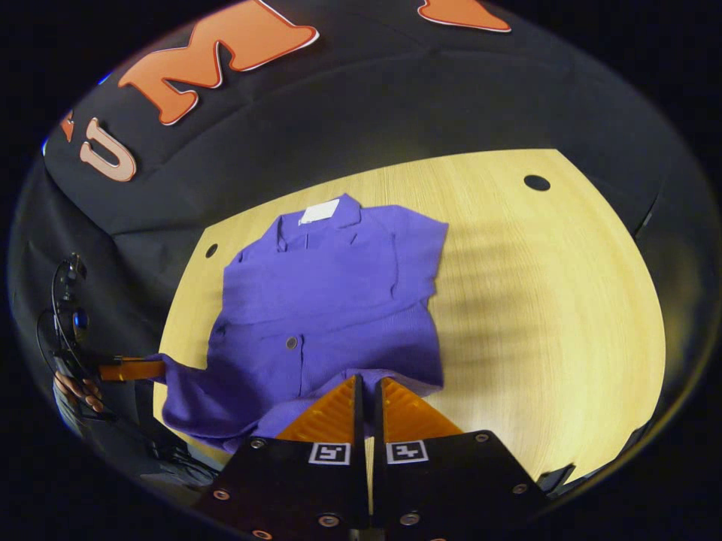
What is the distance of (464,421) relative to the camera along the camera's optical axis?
0.201 metres

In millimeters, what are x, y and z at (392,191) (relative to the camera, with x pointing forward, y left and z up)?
(467, -64, 184)

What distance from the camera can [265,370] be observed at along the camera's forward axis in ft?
1.019

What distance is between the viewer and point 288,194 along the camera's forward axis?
0.609 m

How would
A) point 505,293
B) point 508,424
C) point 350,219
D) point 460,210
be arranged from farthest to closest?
point 350,219 → point 460,210 → point 505,293 → point 508,424

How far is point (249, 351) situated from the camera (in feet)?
1.110

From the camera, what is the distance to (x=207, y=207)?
600mm

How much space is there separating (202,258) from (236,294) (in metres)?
0.343

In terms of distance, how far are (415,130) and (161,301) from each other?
1.017m

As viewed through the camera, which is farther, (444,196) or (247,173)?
(247,173)

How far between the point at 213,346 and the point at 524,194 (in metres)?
0.655

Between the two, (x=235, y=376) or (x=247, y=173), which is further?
(x=247, y=173)

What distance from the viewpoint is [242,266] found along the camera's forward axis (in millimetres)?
459

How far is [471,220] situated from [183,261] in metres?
1.079

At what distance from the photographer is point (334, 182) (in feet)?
1.842

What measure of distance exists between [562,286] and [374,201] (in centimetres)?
37.8

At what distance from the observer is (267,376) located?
0.304m

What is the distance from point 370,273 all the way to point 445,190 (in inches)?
9.51

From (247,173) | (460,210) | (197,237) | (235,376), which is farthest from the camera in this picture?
(197,237)

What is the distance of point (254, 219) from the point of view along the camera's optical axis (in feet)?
2.015

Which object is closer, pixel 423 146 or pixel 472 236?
pixel 472 236

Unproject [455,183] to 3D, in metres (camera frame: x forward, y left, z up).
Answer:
(0.418, -0.184, 0.194)

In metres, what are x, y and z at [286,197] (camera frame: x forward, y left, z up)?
(0.608, 0.201, 0.227)
